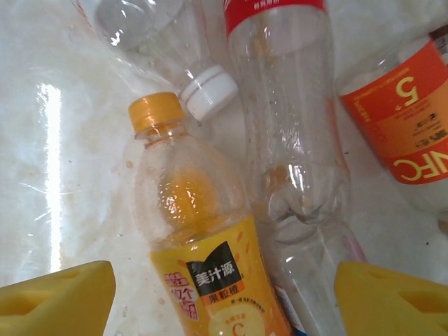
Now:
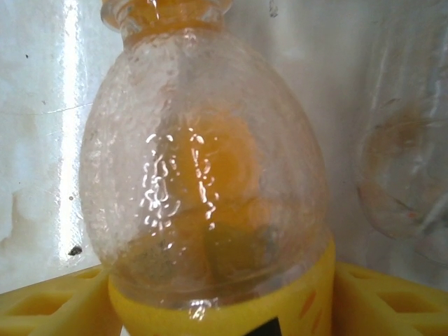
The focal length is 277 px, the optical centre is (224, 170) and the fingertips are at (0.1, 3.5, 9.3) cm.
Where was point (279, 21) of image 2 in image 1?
[203, 128]
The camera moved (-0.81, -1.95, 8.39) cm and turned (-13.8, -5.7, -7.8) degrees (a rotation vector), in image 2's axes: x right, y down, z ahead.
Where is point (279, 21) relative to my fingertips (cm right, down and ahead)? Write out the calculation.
Same point in image 1: (203, 128)
Lens distortion: small
With the camera's turn undone = (203, 128) rotated by (13.8, 5.7, 7.8) degrees = (241, 55)
Shift in x = 241 − 279 = -38 px
Pixels from centre = 241 − 224 = 17 px
Depth = (focal length × move right − pixels from centre × move ahead) ÷ shift = (277 × (-0.81) − 17 × 8.39) ÷ (-38) = (-224.37 − 142.63) ÷ (-38) = -367 ÷ (-38) = 9.7 cm
Right of the camera = (x − centre x) × depth ÷ focal length = (279 − 224) × 9.7 ÷ 277 = 1.9 cm
Down from the camera = (y − centre y) × depth ÷ focal length = (21 − 170) × 9.7 ÷ 277 = -5.2 cm
From the fingertips = (right, down, depth) − fingertips = (1.9, -5.2, 9.7) − (0.1, 3.5, 9.3) = (1.8, -8.7, 0.4) cm
Between the fingers? no
